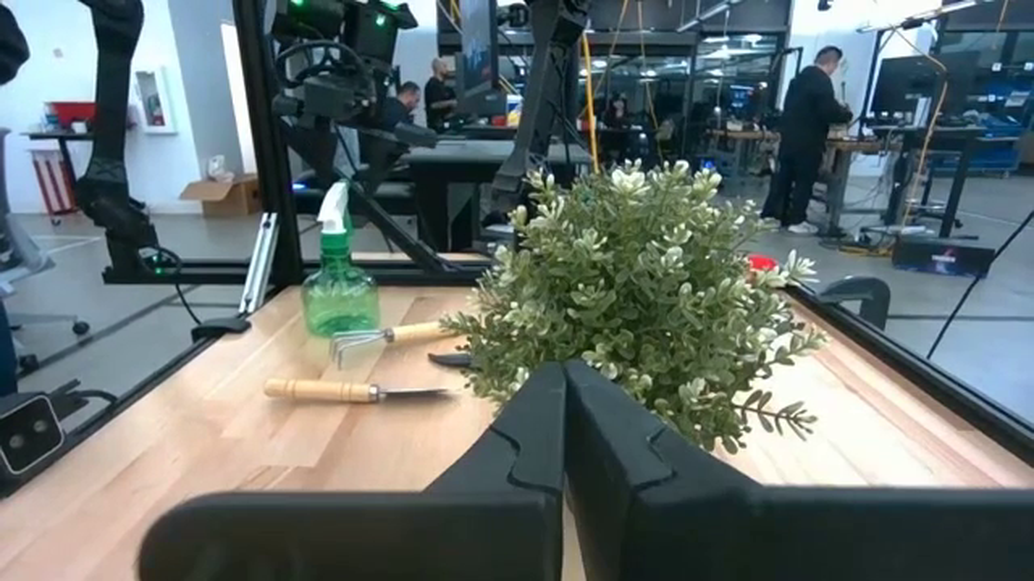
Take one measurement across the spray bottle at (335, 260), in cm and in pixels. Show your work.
Actual size: about 15.7 cm
Endpoints: (328, 190), (343, 330)
Apparent size = sqrt((343 - 328)^2 + (330 - 190)^2) = 141 px
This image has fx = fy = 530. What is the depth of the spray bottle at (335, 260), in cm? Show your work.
Distance = focal length * actual size / apparent size = 530 * 15.7 / 141 = 59.0 cm
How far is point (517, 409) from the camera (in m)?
0.080
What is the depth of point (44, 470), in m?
0.377
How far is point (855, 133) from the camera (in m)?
4.372
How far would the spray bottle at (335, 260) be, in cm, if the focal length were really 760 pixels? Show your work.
Distance = focal length * actual size / apparent size = 760 * 15.7 / 141 = 84.6 cm
